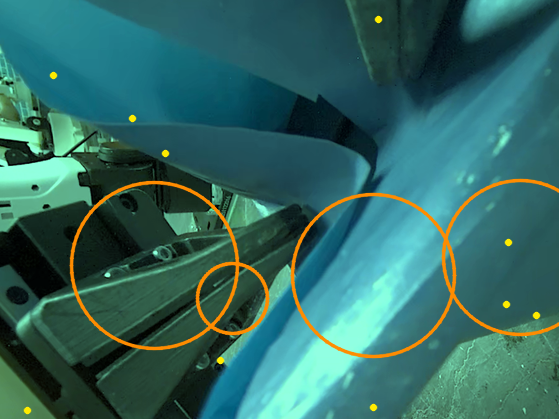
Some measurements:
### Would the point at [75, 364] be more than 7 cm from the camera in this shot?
yes

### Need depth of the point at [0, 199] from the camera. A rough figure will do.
45 cm

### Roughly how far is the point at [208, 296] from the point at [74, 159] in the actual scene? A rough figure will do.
41 cm

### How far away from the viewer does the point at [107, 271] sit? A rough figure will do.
13 cm

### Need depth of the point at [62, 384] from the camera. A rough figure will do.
14 cm

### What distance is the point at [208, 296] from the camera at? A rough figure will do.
12 cm

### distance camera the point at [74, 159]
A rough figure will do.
49 cm

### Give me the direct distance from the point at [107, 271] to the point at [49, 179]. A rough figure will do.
38 cm

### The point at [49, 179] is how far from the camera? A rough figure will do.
47 cm

